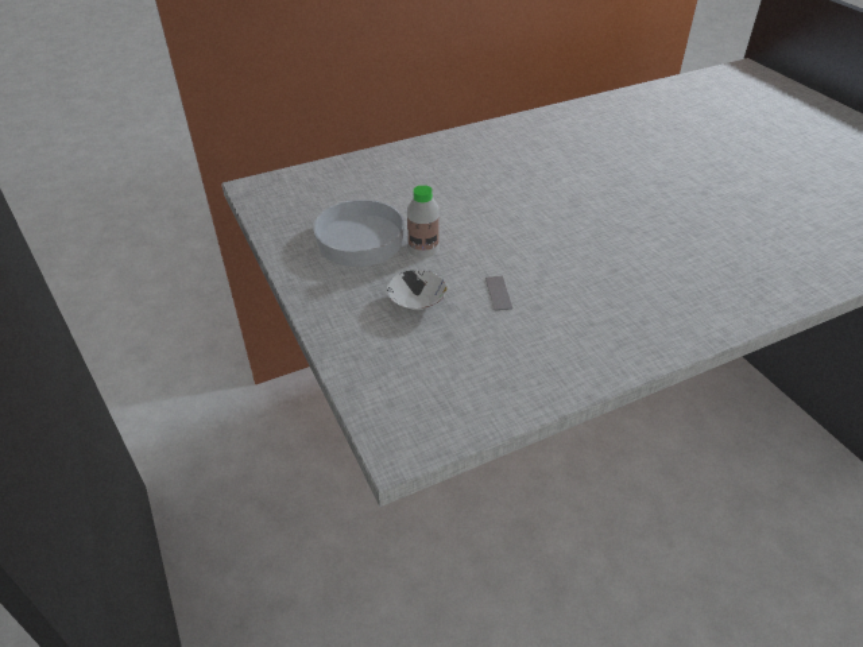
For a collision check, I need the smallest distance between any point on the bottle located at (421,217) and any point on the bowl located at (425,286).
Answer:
about 6.8 centimetres
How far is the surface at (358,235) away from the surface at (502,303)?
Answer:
about 28.6 centimetres
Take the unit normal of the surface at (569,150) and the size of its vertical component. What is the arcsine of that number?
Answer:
about 90 degrees
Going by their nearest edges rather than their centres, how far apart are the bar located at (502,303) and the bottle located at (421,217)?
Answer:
about 10.0 centimetres
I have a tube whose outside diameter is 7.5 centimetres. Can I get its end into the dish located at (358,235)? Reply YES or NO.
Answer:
YES
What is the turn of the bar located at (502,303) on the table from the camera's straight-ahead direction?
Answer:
about 7 degrees
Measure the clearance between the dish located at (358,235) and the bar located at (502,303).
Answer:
about 15.4 centimetres
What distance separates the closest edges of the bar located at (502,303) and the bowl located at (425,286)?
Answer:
about 7.3 centimetres
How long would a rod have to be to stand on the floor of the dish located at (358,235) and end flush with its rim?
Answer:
about 2.7 centimetres
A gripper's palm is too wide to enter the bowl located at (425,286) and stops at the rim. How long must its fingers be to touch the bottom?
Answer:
about 2.5 centimetres
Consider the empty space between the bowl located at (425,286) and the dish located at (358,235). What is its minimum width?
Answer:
about 6.7 centimetres
